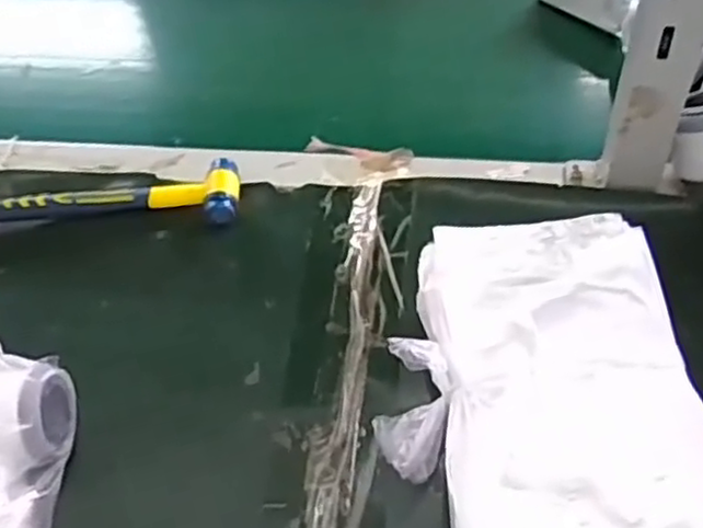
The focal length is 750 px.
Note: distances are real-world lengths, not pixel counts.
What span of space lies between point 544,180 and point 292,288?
0.224 meters

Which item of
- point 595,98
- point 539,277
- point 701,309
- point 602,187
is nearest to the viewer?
point 539,277

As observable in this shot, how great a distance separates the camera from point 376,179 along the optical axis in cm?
62.0

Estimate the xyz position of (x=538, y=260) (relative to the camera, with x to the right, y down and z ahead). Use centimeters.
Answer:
(12.1, -0.2, 47.8)

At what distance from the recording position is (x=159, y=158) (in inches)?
25.57

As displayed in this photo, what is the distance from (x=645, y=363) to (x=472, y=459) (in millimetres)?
123

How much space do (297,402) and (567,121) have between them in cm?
34.3

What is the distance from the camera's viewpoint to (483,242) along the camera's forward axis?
1.612 feet

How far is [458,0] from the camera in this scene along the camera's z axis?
0.817m

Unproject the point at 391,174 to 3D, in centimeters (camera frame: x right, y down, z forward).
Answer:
(3.4, -7.2, 62.3)

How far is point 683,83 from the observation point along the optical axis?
1.627 ft

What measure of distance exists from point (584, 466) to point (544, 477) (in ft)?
0.074

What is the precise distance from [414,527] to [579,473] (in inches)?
4.18

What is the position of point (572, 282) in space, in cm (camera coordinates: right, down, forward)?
(14.0, 1.2, 46.7)

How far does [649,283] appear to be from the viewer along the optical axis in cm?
46.8

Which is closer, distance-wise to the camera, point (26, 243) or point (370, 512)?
point (370, 512)

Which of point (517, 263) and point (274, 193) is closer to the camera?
point (517, 263)

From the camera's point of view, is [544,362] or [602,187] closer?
[544,362]

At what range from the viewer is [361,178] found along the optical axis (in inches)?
24.59

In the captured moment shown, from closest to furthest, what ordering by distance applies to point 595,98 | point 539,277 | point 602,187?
point 539,277, point 602,187, point 595,98

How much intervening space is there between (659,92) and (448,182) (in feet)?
0.536

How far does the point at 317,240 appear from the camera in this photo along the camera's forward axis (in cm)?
58.2

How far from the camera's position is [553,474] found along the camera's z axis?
0.394m
